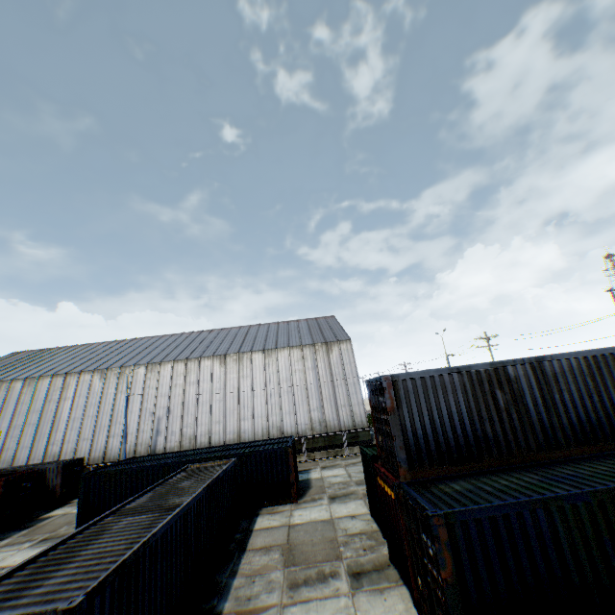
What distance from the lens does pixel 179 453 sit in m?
22.4

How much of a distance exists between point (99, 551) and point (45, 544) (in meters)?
14.5

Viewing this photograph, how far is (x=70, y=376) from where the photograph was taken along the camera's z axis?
111ft

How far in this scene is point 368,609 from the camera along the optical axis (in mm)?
8250

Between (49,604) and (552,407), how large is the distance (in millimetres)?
12673

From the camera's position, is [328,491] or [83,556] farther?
[328,491]

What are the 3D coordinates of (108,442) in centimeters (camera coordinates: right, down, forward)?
(-1976, 1338, 3047)

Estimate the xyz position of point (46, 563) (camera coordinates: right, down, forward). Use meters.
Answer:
(-5.61, 5.51, 6.61)

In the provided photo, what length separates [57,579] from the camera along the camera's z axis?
584 cm

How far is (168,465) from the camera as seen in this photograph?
1794cm

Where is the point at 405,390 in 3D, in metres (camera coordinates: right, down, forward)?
(3.03, 2.58, 9.55)

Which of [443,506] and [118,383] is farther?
[118,383]

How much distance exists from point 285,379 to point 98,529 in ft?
83.2

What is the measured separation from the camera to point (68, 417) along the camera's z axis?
3156 centimetres

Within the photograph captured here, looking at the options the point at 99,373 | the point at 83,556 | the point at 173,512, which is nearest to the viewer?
the point at 83,556

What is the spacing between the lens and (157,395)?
107 ft

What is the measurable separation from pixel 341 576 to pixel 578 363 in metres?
10.2

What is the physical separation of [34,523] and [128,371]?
51.8 feet

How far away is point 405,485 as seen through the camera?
835 centimetres

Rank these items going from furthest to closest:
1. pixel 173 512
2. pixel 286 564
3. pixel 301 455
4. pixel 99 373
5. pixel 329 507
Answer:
1. pixel 99 373
2. pixel 301 455
3. pixel 329 507
4. pixel 286 564
5. pixel 173 512

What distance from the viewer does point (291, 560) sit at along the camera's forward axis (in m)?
11.3

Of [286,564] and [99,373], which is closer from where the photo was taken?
[286,564]

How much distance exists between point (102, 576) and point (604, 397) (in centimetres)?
1371
